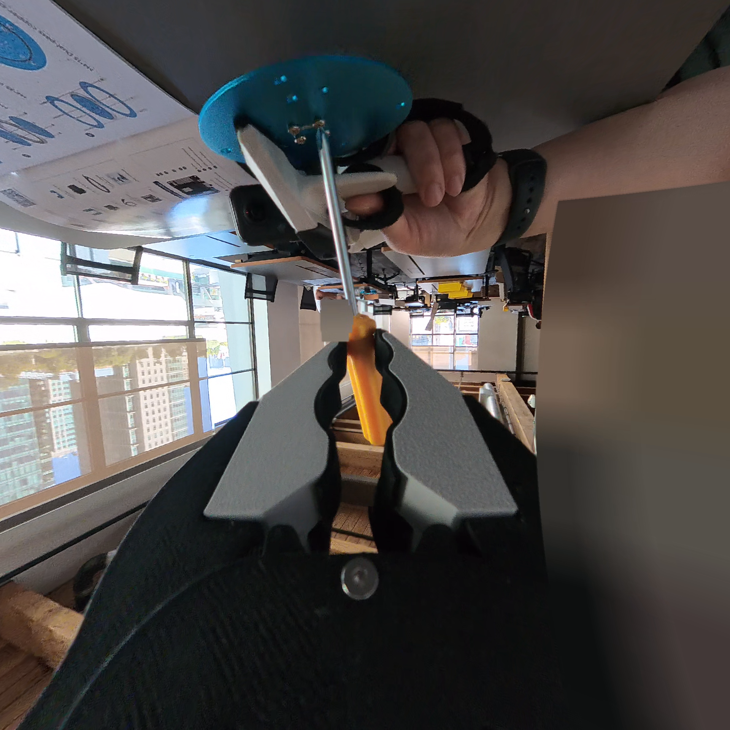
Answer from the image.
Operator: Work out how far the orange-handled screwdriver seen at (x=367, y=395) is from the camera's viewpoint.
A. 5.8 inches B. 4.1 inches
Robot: A.
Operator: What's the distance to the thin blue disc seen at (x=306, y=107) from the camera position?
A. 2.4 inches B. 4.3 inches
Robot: B.
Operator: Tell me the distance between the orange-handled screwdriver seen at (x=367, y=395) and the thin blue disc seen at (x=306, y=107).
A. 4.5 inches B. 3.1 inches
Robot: A.
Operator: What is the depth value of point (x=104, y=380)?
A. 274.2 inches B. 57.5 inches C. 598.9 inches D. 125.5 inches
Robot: D.
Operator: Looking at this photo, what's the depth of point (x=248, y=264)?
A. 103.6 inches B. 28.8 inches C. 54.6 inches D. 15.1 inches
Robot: A.
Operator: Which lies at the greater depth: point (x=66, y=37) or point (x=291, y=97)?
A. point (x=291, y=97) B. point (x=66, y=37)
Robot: B.
